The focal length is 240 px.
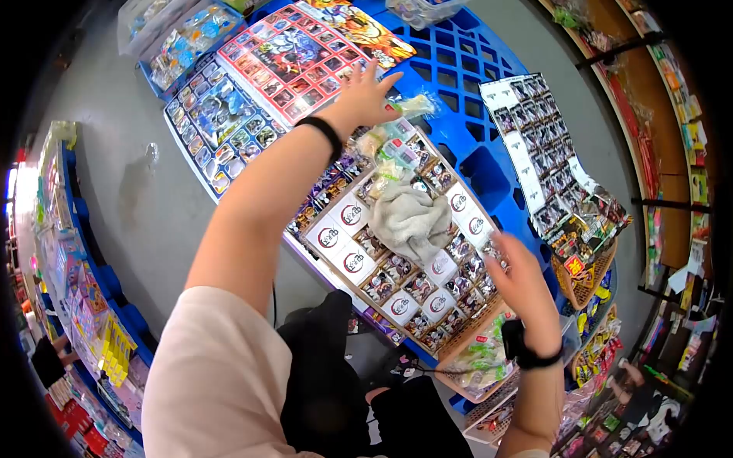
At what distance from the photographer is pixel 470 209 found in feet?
1.617

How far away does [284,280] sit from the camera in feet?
1.907

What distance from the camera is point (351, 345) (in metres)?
0.657

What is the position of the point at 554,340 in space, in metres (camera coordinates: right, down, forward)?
(0.236, 0.137, 0.202)

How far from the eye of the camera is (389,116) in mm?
368

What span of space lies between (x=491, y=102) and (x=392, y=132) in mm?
286

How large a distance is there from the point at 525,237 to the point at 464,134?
0.983 feet

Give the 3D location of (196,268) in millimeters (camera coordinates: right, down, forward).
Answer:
(-148, 33, 166)

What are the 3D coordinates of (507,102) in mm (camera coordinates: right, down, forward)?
(361, -331, 469)

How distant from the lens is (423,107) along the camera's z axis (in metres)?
0.445

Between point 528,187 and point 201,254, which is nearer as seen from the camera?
point 201,254

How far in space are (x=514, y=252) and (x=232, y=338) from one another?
0.310m

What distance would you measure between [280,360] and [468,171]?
62.0 centimetres

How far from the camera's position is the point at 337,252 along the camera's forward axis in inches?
17.92

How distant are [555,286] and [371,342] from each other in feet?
2.016

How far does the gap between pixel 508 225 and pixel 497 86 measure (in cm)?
36.6

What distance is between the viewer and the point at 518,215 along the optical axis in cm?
51.0

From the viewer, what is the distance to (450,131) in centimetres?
47.3

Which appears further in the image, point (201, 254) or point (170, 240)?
point (170, 240)

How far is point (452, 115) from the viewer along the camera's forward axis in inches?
18.41
